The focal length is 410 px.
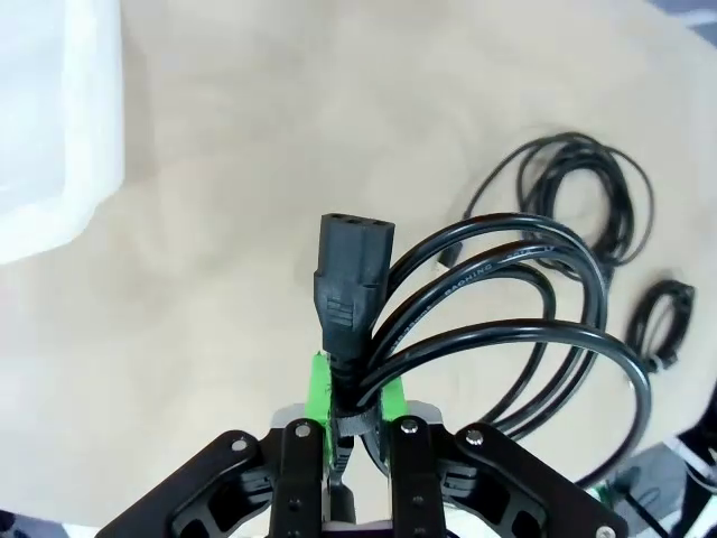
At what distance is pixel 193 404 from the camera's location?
313mm

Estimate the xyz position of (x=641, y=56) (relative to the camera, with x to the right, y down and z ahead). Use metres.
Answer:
(0.297, -0.230, 0.304)

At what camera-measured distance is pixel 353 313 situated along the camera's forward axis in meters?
0.123

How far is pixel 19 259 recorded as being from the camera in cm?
25.1

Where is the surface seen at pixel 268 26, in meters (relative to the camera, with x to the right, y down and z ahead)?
(-0.063, -0.178, 0.247)

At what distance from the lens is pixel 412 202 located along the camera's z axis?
0.303 metres

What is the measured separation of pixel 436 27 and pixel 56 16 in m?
0.296

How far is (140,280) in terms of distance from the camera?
0.914 ft

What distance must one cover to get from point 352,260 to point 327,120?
19.2 cm

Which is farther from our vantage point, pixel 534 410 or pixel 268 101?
pixel 268 101

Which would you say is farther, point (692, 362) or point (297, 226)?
point (692, 362)

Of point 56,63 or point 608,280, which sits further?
point 608,280

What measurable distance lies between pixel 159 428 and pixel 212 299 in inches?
5.32

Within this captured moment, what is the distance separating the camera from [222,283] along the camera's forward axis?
292 millimetres

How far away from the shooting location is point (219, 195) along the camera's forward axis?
0.274 meters

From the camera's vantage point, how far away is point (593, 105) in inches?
12.16

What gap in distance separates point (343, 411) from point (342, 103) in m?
0.218

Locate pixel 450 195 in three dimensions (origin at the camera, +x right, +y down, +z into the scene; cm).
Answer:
(7.3, -6.3, 30.7)

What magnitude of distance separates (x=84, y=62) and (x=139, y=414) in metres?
0.288

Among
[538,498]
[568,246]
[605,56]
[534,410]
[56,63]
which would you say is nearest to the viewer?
[538,498]

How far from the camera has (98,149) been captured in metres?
0.237

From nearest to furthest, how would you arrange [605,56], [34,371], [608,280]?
[34,371], [605,56], [608,280]

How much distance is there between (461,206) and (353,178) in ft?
0.291
